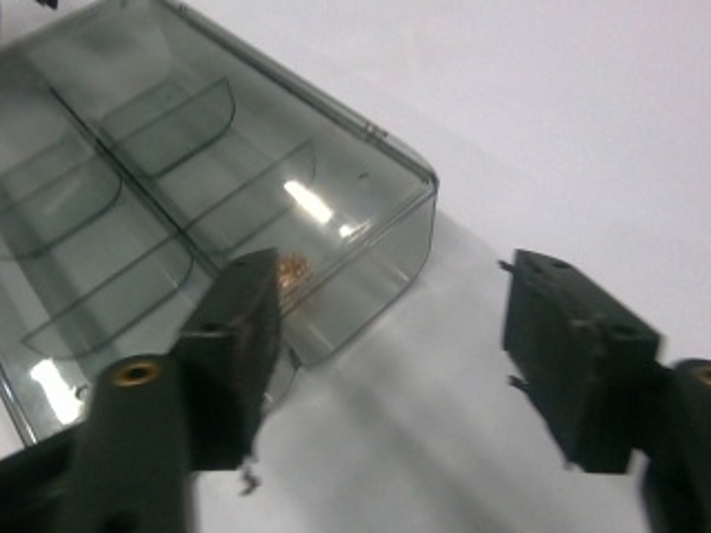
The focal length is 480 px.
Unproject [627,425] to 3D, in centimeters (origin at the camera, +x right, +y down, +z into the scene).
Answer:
(4.1, 2.4, 7.4)

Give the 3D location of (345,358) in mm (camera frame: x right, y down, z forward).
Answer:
(-3, 31, 162)

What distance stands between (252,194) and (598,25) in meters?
0.201

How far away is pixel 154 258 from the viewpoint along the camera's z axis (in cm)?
18.9

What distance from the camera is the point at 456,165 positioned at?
20.6cm

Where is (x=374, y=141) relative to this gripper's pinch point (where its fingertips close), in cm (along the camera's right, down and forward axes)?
(-0.1, -4.8, 3.9)

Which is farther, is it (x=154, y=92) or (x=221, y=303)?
(x=154, y=92)

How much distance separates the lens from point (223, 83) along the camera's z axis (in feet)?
0.692

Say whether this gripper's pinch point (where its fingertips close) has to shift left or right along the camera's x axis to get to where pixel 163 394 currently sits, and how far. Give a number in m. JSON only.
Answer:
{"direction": "left", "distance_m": 0.032}

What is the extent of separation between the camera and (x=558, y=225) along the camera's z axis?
0.185m

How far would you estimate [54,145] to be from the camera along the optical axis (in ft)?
0.755

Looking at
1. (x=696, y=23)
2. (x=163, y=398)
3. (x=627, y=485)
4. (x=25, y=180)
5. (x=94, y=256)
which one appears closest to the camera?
(x=163, y=398)

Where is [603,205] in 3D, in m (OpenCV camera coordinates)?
(0.096, -0.024, 0.189)

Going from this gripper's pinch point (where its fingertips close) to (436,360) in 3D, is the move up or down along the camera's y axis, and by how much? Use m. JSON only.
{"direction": "down", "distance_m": 0.023}

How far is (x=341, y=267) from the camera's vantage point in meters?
0.128

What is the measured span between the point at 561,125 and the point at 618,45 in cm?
6.8

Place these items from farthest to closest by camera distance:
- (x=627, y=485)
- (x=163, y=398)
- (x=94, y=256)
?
(x=94, y=256) > (x=627, y=485) > (x=163, y=398)

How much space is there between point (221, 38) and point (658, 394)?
0.190m

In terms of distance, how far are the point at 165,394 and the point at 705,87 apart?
10.25 inches

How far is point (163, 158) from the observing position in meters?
0.217

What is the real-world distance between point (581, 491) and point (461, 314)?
0.206 feet

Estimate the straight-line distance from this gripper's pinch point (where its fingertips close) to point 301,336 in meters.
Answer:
0.060

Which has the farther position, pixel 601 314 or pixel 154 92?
pixel 154 92

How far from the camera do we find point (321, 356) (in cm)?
16.1

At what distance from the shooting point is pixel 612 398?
2.85 inches

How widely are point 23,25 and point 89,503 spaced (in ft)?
1.181

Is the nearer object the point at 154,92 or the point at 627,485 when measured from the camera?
the point at 627,485
